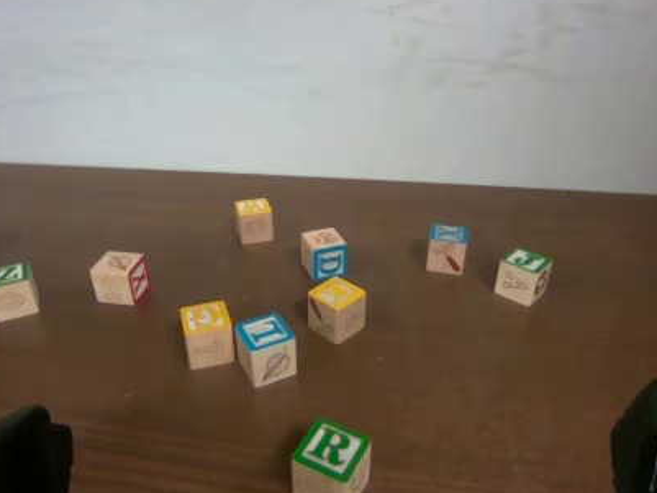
The spot at (628, 483) lies at roughly 0.091 metres from the camera.
Taking depth into account, the spot at (300, 226) and the spot at (5, 18) are 0.406 metres apart.
The spot at (5, 18) lies at roughly 0.574 metres from the camera.
Checking the spot at (300, 226) against the spot at (77, 367), the one with less depth is the spot at (77, 367).
Checking the spot at (376, 403) against the spot at (118, 315), the one with less depth is the spot at (376, 403).
Measured in 3D, the distance from the spot at (77, 367) to the spot at (628, 483) is 0.341 metres.
From where the picture was taken, the spot at (128, 382) is about 0.340 metres away.
Between the spot at (376, 403) and the spot at (118, 315), the distance is 0.206 metres.
